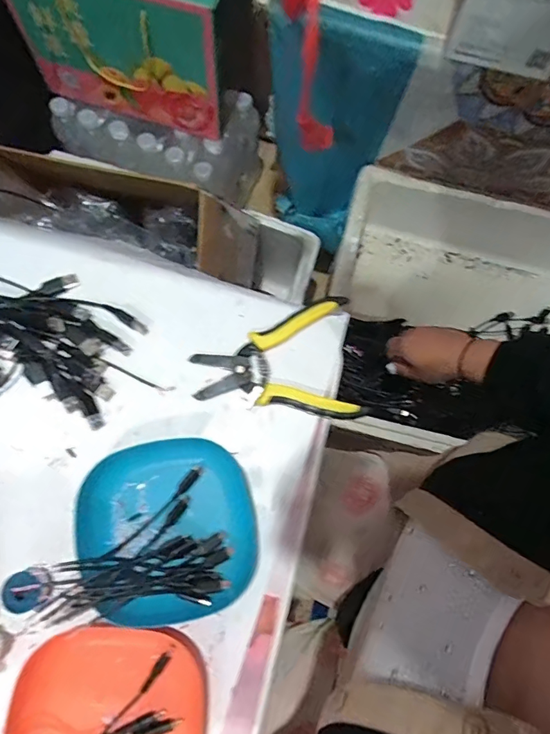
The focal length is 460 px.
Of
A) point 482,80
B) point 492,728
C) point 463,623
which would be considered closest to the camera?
point 492,728

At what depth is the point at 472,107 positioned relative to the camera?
575mm

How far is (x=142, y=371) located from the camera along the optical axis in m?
0.43

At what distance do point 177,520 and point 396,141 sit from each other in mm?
614

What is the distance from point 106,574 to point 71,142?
821mm

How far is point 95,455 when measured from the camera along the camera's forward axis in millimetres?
411

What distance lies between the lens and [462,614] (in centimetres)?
26.0

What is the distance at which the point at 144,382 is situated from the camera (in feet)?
1.40

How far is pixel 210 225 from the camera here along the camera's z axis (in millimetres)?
612

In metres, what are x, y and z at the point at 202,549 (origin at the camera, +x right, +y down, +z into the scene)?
(-0.061, 0.154, 0.384)

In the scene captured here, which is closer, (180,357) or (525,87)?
(180,357)

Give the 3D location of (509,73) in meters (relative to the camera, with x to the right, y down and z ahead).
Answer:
(0.266, -0.332, 0.517)

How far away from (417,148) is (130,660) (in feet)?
2.38

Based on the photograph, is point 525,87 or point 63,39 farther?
point 63,39

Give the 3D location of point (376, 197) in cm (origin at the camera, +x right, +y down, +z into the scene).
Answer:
(17.5, -29.2, 78.8)

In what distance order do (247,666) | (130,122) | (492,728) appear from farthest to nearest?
(130,122)
(247,666)
(492,728)

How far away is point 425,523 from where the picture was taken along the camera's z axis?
0.32 meters

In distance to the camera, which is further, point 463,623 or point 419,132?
point 419,132

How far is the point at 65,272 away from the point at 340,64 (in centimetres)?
43.4

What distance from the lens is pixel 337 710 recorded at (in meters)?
0.28

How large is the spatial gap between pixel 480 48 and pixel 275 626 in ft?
2.01

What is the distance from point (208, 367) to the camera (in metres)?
0.43

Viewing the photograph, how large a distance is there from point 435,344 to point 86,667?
1.550 feet
